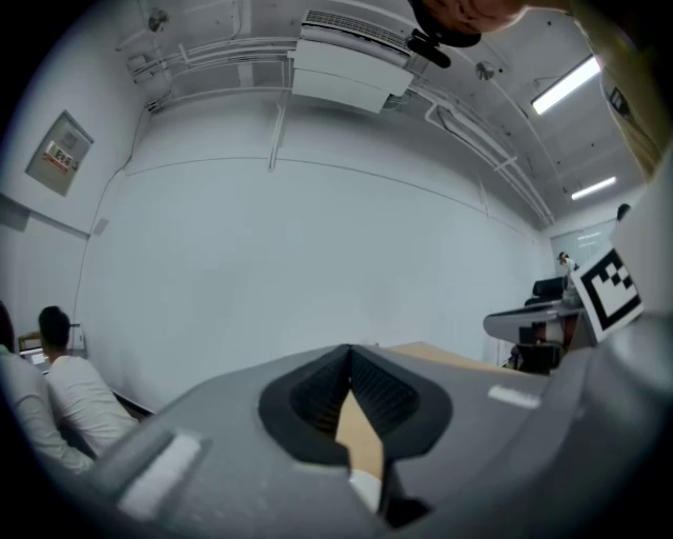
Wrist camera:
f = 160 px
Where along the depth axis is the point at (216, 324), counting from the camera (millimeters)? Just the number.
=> 735
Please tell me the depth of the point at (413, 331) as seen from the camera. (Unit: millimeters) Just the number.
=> 1048
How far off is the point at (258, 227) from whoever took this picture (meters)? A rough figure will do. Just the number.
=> 0.88
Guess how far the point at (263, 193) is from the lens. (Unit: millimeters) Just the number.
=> 911
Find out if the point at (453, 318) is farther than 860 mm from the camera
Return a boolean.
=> True
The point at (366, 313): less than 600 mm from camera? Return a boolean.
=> False
